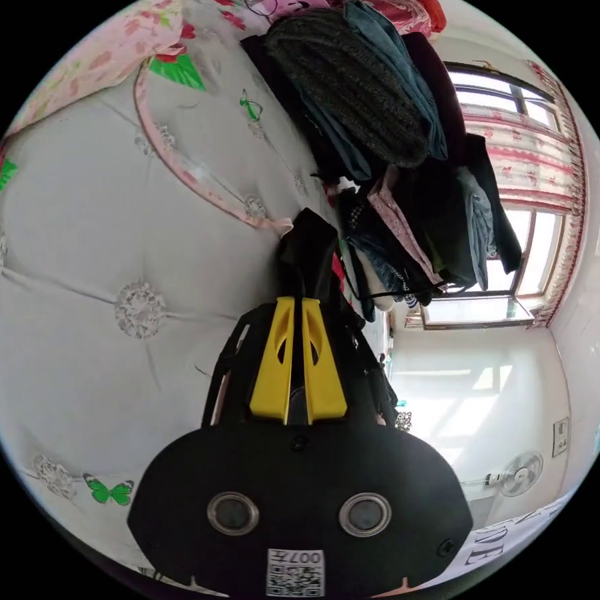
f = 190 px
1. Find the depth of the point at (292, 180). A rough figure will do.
The depth of the point at (292, 180) is 11 in.
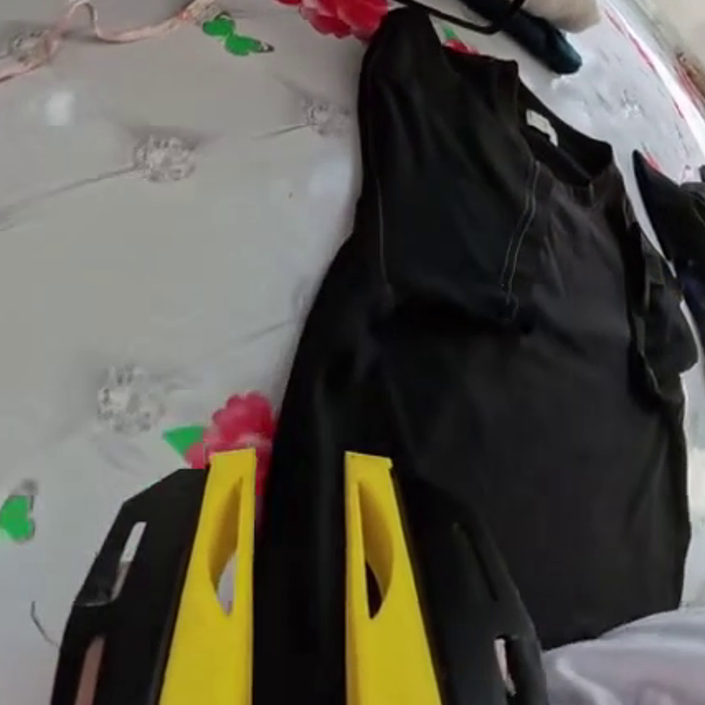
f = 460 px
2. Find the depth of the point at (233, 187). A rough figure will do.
The depth of the point at (233, 187) is 12 in.
